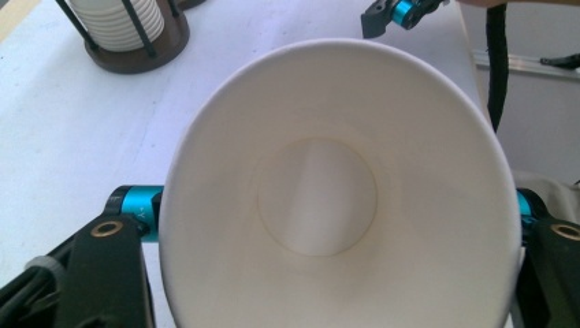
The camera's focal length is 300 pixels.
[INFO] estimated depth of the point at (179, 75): 0.30 m.
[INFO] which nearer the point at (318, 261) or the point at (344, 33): The point at (318, 261).
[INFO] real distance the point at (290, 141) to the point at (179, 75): 0.24 m.
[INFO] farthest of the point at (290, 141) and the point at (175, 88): The point at (175, 88).
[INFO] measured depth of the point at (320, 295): 0.10 m.
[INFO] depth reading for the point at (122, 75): 0.30 m.
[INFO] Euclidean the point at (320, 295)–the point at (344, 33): 0.30 m.
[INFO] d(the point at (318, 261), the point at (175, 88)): 0.24 m.
